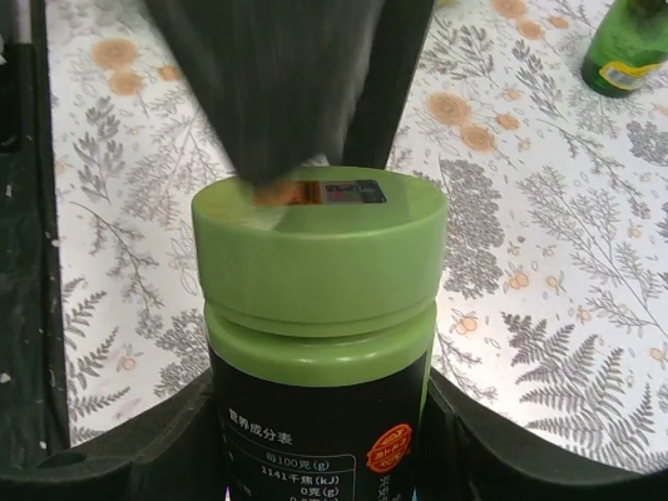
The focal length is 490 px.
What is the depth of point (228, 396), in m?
0.099
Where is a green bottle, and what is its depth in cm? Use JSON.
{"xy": [641, 31], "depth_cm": 41.2}
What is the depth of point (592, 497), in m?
0.045
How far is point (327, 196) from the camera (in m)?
0.094
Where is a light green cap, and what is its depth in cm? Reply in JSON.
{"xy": [331, 268], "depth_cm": 7.8}
